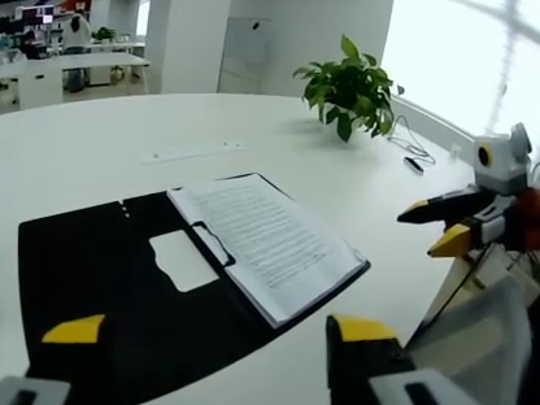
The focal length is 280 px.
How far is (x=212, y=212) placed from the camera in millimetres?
439

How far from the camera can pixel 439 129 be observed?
202.4 centimetres

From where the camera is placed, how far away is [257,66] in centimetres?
320.0

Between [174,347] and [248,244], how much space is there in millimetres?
188

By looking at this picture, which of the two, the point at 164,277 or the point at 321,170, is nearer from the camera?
the point at 164,277

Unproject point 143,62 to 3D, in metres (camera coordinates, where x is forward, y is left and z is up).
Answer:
(2.033, 1.092, 1.270)

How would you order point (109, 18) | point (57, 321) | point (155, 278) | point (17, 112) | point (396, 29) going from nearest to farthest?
point (57, 321) → point (155, 278) → point (17, 112) → point (396, 29) → point (109, 18)

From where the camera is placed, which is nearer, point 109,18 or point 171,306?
point 171,306

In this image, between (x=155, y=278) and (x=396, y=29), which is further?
(x=396, y=29)

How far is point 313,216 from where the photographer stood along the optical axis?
0.517 m

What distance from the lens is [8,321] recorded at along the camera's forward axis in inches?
7.02

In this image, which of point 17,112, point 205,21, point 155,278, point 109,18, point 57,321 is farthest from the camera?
point 109,18

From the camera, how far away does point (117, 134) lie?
2.059 feet

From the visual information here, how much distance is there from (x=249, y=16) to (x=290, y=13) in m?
0.664

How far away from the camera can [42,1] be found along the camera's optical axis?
11.994 feet

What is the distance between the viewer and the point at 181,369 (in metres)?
0.228

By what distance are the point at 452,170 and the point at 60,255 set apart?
158.3 centimetres

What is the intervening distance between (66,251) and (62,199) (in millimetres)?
134

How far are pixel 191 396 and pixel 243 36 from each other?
3.722 metres

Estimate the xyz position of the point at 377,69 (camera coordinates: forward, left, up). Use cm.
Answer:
(89.2, -42.6, 48.8)

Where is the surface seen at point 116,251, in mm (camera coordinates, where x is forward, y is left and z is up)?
(326, 207, -69)

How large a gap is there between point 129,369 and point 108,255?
16.7 centimetres

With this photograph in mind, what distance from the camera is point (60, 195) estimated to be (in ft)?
1.239
